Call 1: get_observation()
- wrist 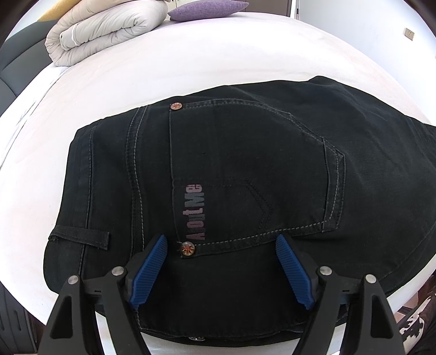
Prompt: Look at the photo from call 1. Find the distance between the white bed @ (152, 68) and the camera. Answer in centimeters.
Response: 29.2 cm

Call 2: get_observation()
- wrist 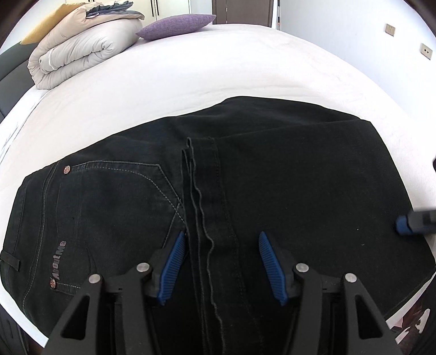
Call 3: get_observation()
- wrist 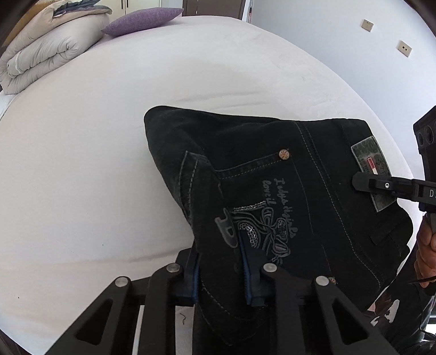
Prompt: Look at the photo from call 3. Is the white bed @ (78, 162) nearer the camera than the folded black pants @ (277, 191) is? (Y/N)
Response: N

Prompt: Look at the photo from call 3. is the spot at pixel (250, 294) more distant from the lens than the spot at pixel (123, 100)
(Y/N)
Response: N

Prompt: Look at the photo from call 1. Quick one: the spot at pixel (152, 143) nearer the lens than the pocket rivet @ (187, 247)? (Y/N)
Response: N

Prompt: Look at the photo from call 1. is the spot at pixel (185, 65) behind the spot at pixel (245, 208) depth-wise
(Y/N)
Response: Y

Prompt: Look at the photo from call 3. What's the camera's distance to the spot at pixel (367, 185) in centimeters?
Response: 13.1 cm

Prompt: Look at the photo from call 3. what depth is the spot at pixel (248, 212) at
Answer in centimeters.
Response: 13.9 cm

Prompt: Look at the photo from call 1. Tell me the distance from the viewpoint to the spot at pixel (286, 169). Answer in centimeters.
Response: 13.0 cm

